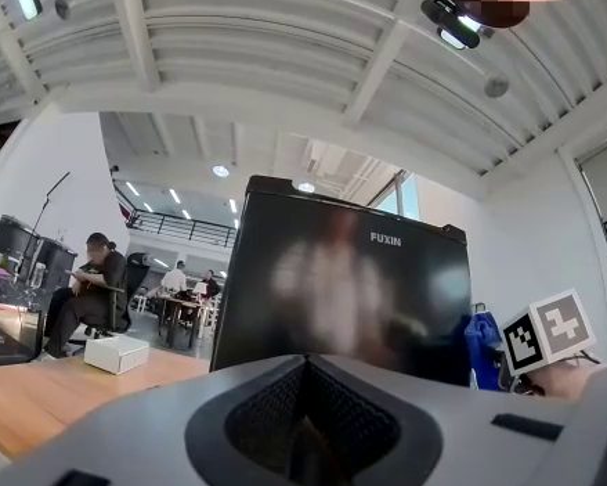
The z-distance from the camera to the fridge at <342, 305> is twenty-five centimetres.
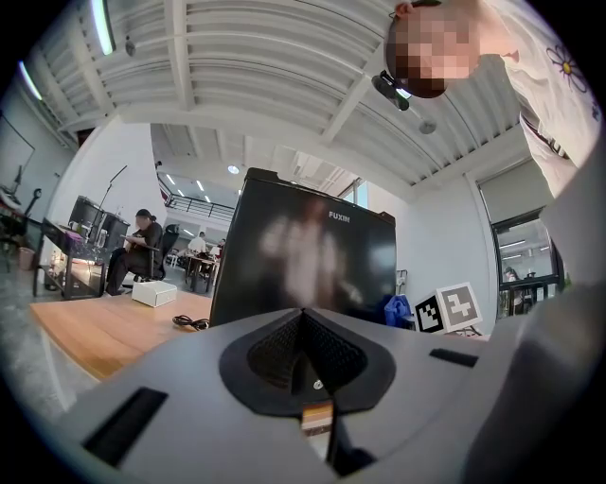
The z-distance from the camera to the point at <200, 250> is three hundred fifteen centimetres.
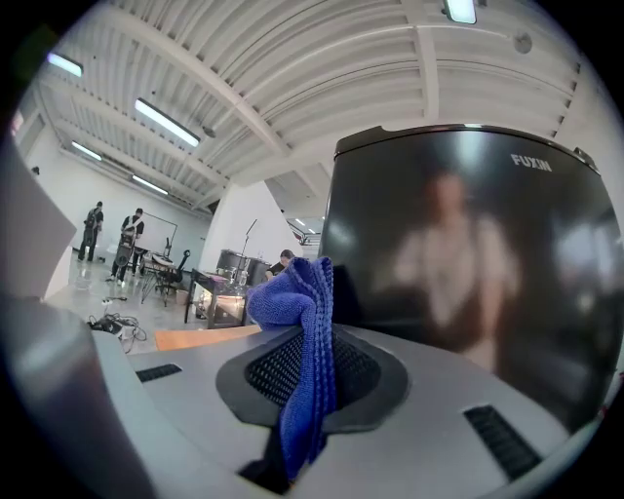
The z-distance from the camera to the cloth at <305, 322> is nine centimetres.
